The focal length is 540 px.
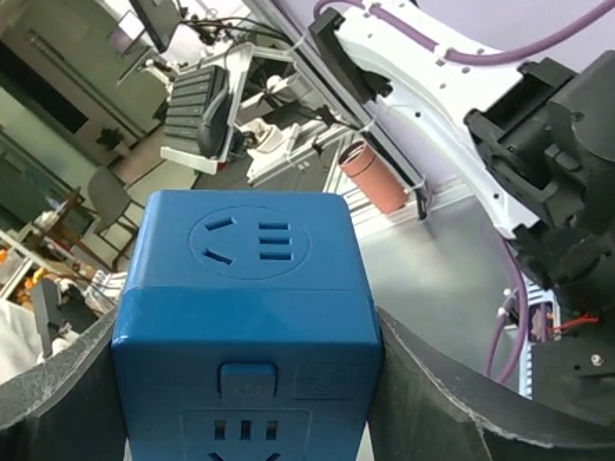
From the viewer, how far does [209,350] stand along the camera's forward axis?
0.369 ft

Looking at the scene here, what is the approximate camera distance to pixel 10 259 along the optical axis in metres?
3.368

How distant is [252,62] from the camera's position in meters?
0.831

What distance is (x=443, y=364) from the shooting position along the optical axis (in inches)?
3.95

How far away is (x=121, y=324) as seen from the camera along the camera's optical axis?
11.2cm

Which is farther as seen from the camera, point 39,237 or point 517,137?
point 39,237

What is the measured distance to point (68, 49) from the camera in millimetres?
5171

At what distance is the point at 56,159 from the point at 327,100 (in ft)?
16.833

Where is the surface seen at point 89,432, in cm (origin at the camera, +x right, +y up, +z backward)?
(-4.0, -3.7, -9.5)

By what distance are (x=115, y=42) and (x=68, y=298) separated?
15.282 feet

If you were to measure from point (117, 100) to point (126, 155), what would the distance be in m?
0.573

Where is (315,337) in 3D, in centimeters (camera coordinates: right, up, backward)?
(0.1, -2.3, -11.5)

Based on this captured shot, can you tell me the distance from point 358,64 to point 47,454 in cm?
47.2

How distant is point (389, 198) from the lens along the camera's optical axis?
98.8 centimetres

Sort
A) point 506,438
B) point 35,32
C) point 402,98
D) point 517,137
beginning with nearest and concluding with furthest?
point 506,438 < point 517,137 < point 402,98 < point 35,32

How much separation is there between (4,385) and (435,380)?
73 millimetres

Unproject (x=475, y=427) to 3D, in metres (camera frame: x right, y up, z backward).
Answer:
(0.021, -0.025, -0.070)

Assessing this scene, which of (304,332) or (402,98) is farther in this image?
(402,98)

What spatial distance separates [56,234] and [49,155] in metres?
1.348

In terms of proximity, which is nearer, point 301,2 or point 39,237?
point 301,2

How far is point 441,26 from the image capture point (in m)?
0.420

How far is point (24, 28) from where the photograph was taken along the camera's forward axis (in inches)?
199.29

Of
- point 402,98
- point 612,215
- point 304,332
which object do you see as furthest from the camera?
point 402,98
